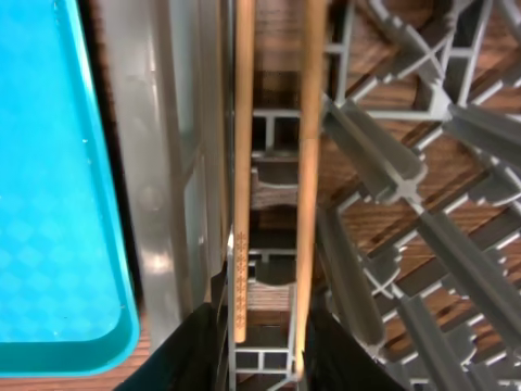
For the TCP to aim directly at the teal tray at (3,163), the required in-plane correction is 12.8 centimetres to the left and 1.3 centimetres up.
Ignoring sideways offset, the grey dish rack at (426,217) is ahead of the fingertips along the gripper's axis by 8.2 centimetres.
The side offset from the fingertips to the grey dish rack at (426,217) works out to 8.2 centimetres to the right.
The teal tray at (3,163) lies ahead of the gripper tips, along the gripper axis, by 9.2 centimetres.
